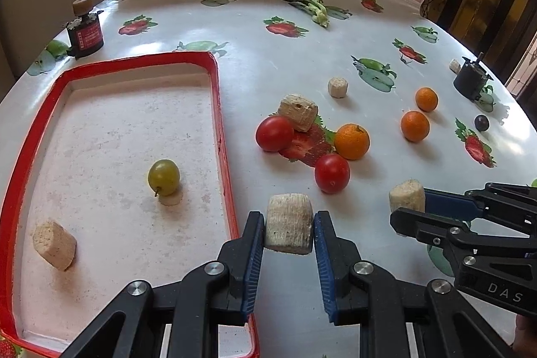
[request] Would turning the camera right swing it toward or away from the red-rimmed tray at (x=108, y=118)?
[reply] Away from.
[request] Is the red-rimmed tray at (x=108, y=118) closer to the image's left edge than to its right edge?
[reply] Yes.
